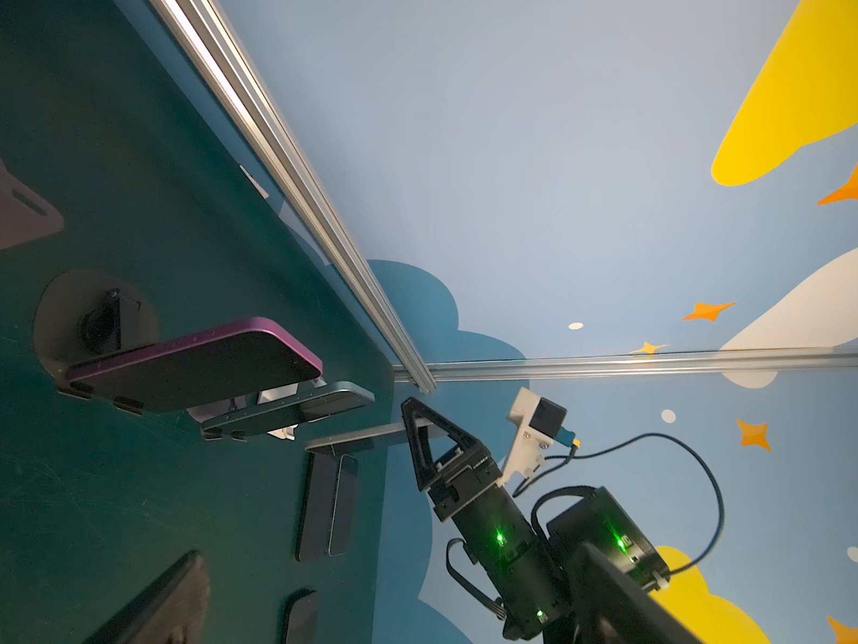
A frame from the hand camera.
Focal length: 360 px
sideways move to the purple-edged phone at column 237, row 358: Left by 0.085m
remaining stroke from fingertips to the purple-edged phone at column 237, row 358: 0.124m
